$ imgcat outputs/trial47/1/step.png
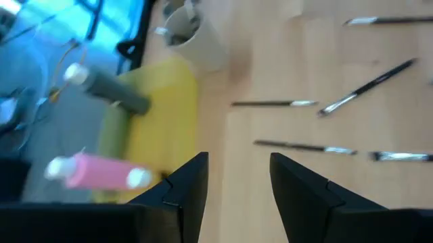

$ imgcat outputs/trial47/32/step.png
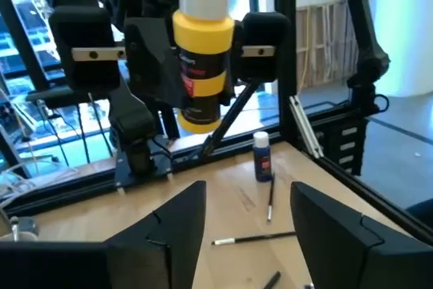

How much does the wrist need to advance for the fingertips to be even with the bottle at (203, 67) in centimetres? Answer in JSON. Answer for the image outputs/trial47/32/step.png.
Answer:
{"answer_cm": 5.2}
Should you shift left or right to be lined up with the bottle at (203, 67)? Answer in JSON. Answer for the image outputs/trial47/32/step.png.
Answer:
{"answer": "left"}
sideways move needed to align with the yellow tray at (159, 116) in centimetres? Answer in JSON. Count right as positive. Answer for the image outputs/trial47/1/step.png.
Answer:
{"right_cm": -13.7}
